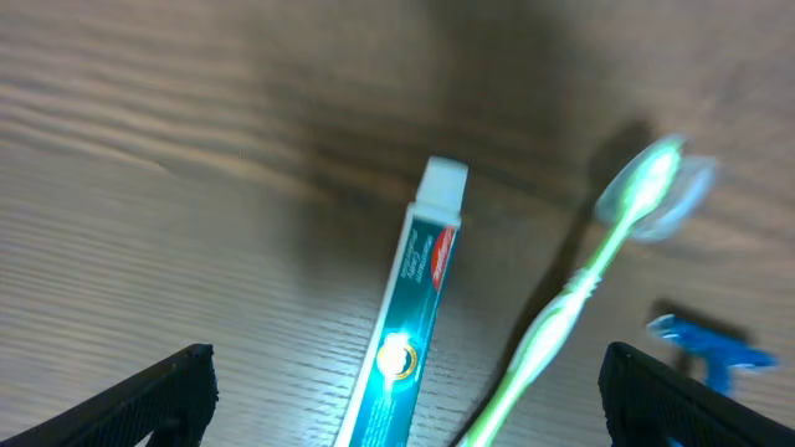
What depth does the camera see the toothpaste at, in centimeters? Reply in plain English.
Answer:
Estimated at 15.8cm.
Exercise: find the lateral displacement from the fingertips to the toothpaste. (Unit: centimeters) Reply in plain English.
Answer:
Should be 0.8cm to the left.
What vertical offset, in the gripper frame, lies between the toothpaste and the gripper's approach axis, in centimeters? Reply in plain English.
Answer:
Go 6.8cm down.
